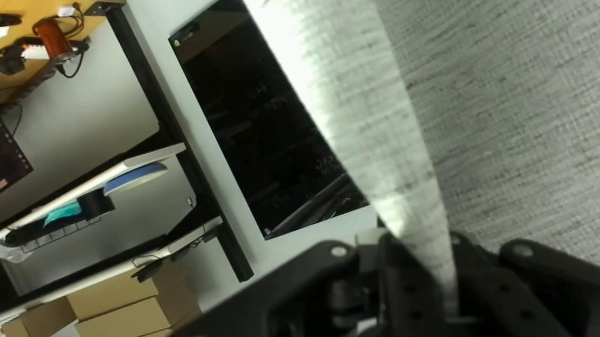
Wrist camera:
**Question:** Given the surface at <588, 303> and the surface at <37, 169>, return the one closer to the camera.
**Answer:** the surface at <588, 303>

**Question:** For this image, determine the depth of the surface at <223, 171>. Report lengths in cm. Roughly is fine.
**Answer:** 183 centimetres

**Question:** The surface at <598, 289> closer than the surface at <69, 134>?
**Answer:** yes

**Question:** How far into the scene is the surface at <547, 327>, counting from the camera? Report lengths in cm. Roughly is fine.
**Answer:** 8 centimetres

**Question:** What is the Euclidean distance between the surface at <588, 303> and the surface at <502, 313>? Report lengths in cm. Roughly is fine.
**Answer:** 3 centimetres

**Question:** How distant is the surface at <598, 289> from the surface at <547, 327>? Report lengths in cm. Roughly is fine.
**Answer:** 3 centimetres

